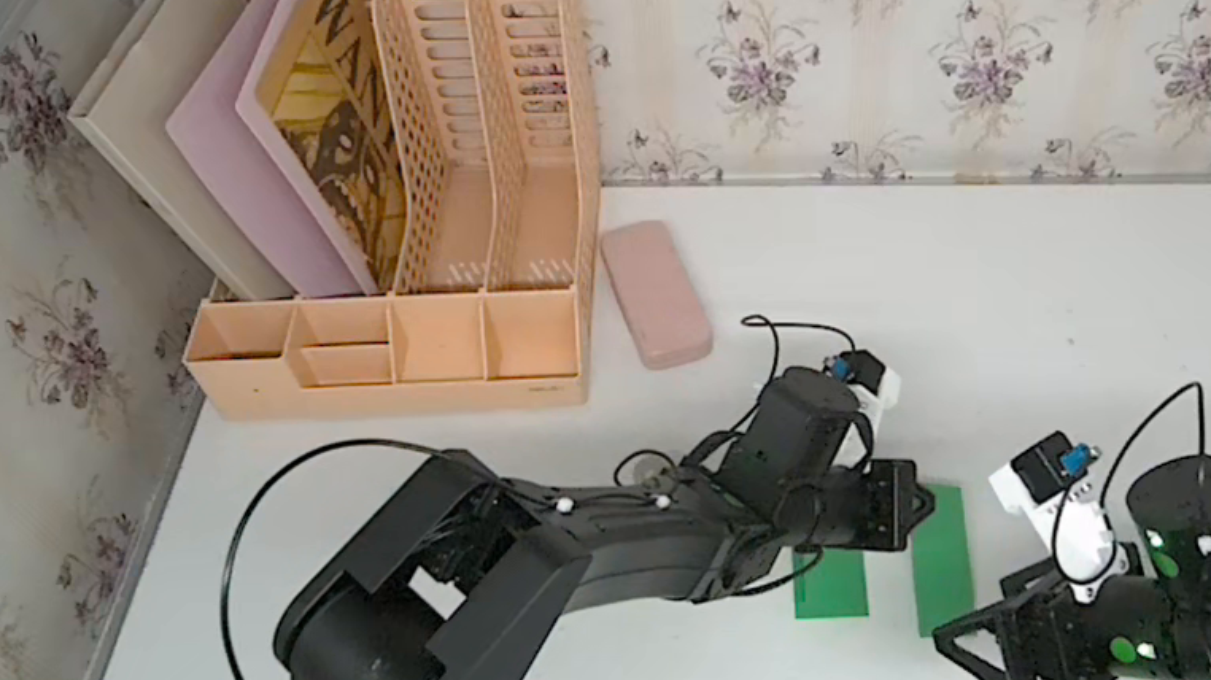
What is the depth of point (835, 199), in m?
1.244
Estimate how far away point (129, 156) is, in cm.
88.5
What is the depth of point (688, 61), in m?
1.166
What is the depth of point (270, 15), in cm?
93.3
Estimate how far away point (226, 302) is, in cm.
103.9
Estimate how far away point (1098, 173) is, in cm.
126.8
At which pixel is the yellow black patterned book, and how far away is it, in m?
(328, 92), 1.000 m
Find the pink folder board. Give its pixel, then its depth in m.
(224, 108), 0.869 m
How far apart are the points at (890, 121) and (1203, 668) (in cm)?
72.2
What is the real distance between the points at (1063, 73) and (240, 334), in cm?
81.5
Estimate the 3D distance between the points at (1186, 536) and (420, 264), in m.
0.777
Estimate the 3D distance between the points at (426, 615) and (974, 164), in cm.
87.1
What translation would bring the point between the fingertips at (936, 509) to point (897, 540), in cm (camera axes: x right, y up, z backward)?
-4.2, -0.3, 10.4
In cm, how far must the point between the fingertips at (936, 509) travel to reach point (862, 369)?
13.8
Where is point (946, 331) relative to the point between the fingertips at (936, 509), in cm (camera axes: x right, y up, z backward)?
3.3, 13.6, -17.5
